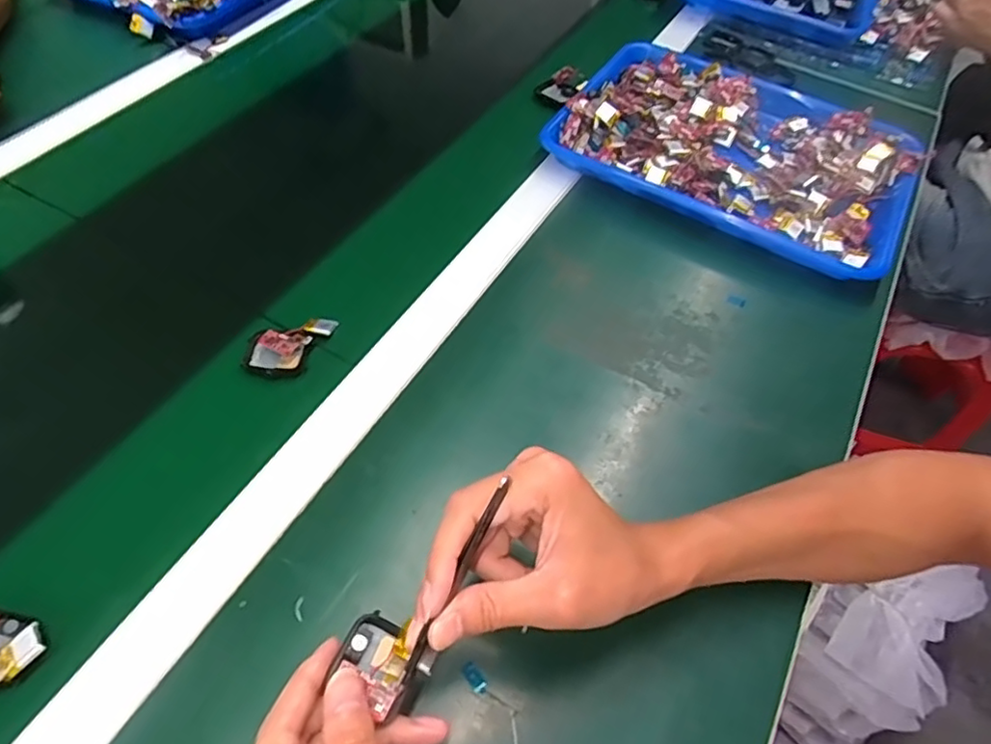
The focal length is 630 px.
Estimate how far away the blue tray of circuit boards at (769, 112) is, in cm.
63.7
